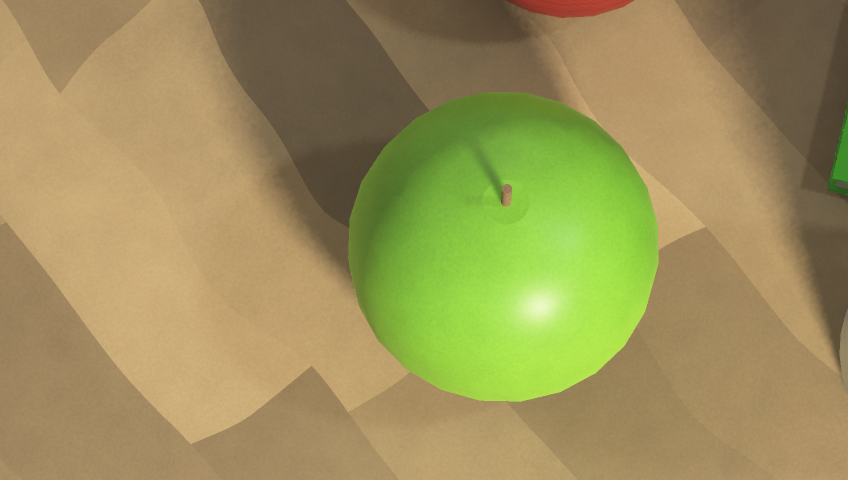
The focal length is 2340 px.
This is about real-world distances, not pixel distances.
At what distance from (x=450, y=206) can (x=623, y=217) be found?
45mm

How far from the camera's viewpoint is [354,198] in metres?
0.661

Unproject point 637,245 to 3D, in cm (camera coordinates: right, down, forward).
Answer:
(5.4, 0.1, 59.4)

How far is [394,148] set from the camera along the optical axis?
1.979 ft

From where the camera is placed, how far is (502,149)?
23.11 inches

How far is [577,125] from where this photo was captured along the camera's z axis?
0.599 metres

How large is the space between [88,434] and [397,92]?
0.131 m

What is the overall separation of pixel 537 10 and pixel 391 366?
0.351 feet

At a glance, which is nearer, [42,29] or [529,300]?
[529,300]

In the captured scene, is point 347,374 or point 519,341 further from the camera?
point 347,374

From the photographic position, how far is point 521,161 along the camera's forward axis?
0.585m

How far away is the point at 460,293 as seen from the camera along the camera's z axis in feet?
1.905

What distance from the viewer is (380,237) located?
0.592m

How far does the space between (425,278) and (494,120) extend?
0.045 m

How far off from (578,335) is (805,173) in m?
0.110

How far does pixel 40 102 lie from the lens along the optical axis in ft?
2.202

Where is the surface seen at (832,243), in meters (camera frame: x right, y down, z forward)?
(0.115, 0.001, 0.656)

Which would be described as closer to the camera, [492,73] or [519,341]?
[519,341]

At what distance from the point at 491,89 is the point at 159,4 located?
0.328 ft

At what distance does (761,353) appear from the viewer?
2.121 feet

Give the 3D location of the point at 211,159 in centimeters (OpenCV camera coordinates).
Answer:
(-6.1, -2.3, 66.5)
